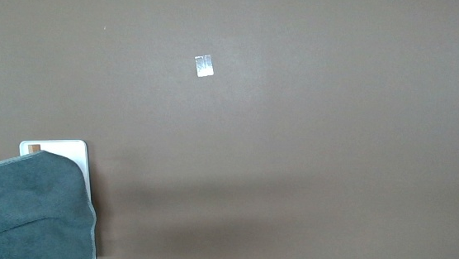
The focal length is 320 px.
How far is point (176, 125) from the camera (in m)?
0.51
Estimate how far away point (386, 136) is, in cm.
50.4
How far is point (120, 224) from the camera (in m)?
0.54
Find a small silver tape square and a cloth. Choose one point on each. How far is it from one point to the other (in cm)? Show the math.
Small silver tape square: pixel (205, 65), depth ≈ 49.0 cm
Cloth: pixel (29, 212), depth ≈ 39.8 cm
Difference across the image ≈ 30.5 cm
Depth difference = 49.0 - 39.8 = 9.2 cm
Straight-line distance = sqrt(difference across the image^2 + depth difference^2) = sqrt(30.5^2 + 9.2^2) = 31.9 cm
